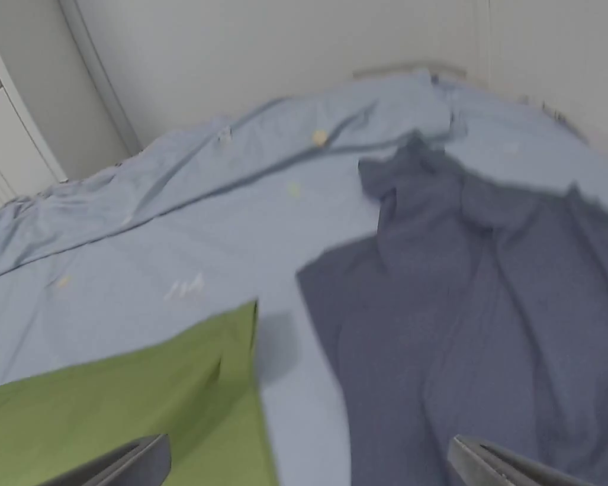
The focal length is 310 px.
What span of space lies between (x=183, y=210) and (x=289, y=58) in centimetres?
109.5

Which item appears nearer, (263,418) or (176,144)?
(263,418)

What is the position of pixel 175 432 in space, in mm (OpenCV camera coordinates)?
(-94, 134, 184)

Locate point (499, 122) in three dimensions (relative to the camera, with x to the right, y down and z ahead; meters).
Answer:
(0.383, -0.249, 0.537)

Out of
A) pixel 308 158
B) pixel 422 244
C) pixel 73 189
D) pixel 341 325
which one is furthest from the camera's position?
pixel 73 189

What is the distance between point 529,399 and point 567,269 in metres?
0.144

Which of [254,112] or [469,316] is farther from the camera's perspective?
[254,112]

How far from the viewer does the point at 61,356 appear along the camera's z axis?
30.5 centimetres

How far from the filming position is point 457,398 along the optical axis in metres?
0.171

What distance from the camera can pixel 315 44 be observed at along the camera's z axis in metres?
1.260

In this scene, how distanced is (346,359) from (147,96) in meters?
1.609

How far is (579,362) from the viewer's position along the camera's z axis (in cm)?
16.3

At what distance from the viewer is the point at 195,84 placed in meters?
1.344

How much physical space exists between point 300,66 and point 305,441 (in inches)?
57.88

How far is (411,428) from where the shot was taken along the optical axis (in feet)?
0.545

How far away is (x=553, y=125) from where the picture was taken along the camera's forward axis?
19.38 inches

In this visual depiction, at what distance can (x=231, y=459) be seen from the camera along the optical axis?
17.8 centimetres

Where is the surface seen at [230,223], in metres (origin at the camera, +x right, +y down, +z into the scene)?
(-0.107, -0.030, 0.446)

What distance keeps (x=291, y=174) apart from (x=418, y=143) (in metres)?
0.220

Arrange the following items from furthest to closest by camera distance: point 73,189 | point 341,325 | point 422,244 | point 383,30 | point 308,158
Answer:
point 383,30
point 73,189
point 308,158
point 422,244
point 341,325

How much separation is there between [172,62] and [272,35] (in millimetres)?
466

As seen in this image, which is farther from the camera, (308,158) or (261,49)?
(261,49)

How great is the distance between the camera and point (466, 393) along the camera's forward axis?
0.171 m
